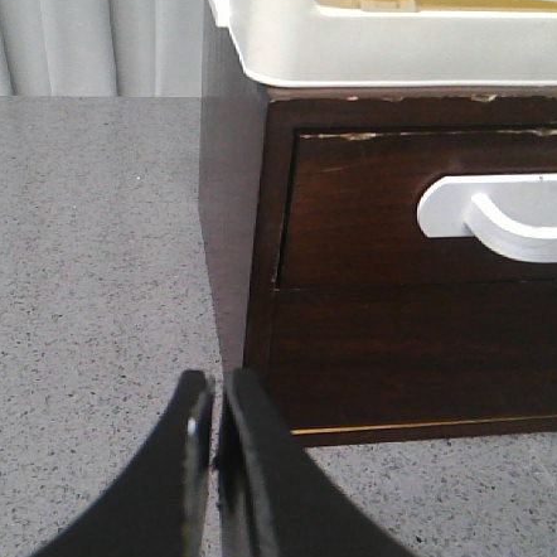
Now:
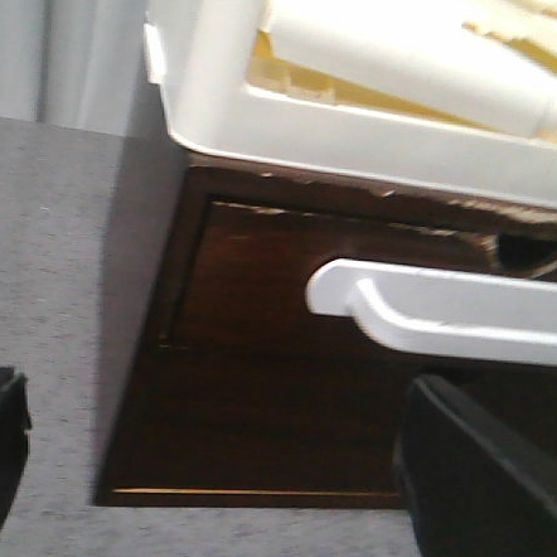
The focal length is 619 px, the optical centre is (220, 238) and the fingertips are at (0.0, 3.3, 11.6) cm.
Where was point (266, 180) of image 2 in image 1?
[353, 104]
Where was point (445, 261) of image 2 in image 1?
out of view
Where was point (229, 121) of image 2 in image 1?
[305, 48]
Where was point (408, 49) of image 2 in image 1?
out of view
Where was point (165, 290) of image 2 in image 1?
[266, 234]
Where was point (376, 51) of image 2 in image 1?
out of view
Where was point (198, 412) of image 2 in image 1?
[322, 352]
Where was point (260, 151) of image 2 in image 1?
[342, 75]
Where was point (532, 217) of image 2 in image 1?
out of view
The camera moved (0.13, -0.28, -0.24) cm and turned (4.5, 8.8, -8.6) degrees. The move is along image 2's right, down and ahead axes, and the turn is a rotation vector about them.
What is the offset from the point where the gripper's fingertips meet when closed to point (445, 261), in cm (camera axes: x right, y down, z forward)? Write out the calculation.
Same point in image 1: out of view, so can't triangulate
Estimated depth ≈ 28.8 cm
Right of the camera = (x − centre x) × depth ÷ focal length = (445 − 220) × 28.8 ÷ 619 = 10.5 cm
Down from the camera = (y − centre y) × depth ÷ focal length = (261 − 238) × 28.8 ÷ 619 = 1.1 cm
Offset = (right, down, depth) − fingertips = (10.5, 1.1, 28.8) − (0.0, 3.3, 11.6) = (10.5, -2.2, 17.2) cm
Between the fingers? no
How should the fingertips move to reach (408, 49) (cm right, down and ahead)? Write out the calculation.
Same point in image 1: out of view, so can't triangulate
Estimated depth ≈ 24.3 cm
Right of the camera = (x − centre x) × depth ÷ focal length = (408 − 220) × 24.3 ÷ 619 = 7.4 cm
Down from the camera = (y − centre y) × depth ÷ focal length = (49 − 238) × 24.3 ÷ 619 = -7.4 cm
Offset = (right, down, depth) − fingertips = (7.4, -7.4, 24.3) − (0.0, 3.3, 11.6) = (7.4, -10.7, 12.7) cm
Between the fingers? no
